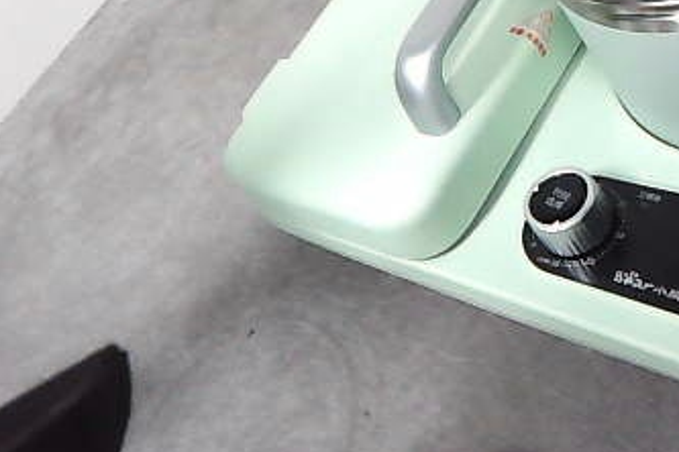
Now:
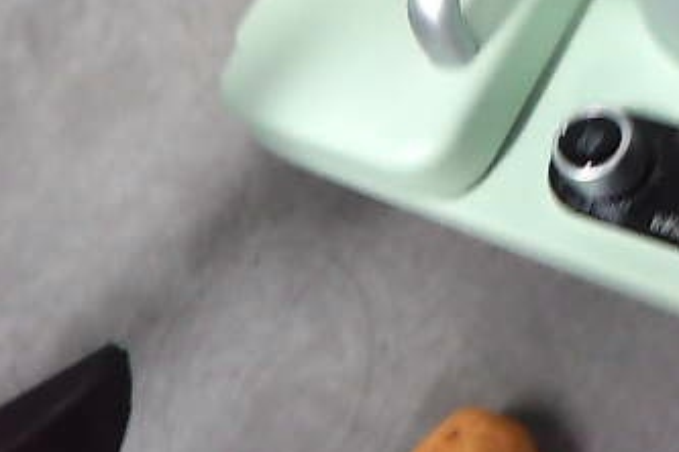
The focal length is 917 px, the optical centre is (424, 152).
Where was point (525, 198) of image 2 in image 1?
[498, 257]
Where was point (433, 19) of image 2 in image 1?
[418, 89]
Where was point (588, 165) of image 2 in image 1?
[556, 222]
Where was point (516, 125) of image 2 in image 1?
[494, 191]
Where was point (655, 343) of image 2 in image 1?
[625, 402]
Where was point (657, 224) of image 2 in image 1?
[620, 276]
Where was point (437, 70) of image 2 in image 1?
[421, 136]
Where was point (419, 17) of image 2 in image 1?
[406, 88]
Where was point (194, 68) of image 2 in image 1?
[206, 153]
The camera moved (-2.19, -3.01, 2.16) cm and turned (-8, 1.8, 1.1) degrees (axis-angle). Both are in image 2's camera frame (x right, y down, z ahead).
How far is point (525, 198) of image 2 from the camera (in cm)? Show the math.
Match in image 1: (498, 257)
Lens distortion: small
With the camera's turn undone = (498, 257) rotated by (8, -1.8, -1.1) degrees = (469, 127)
Disparity in y = 127 − 198 = -71 px
Pixels from centre = 127 − 152 = -25 px
Depth = (focal length × move down − pixels from centre × move ahead) ÷ disparity = (917 × (-3.01) − (-25) × 2.16) ÷ (-71) = (-2760.17 − (-54)) ÷ (-71) = -2706.17 ÷ (-71) = 38.1 cm
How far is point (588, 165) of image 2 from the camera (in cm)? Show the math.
Match in image 1: (556, 222)
Lens distortion: small
With the camera's turn undone = (556, 222) rotated by (8, -1.8, -1.1) degrees = (527, 91)
Disparity in y = 91 − 165 = -74 px
Pixels from centre = 91 − 152 = -61 px
Depth = (focal length × move down − pixels from centre × move ahead) ÷ disparity = (917 × (-3.01) − (-61) × 2.16) ÷ (-74) = (-2760.17 − (-131.76)) ÷ (-74) = -2628.41 ÷ (-74) = 35.5 cm
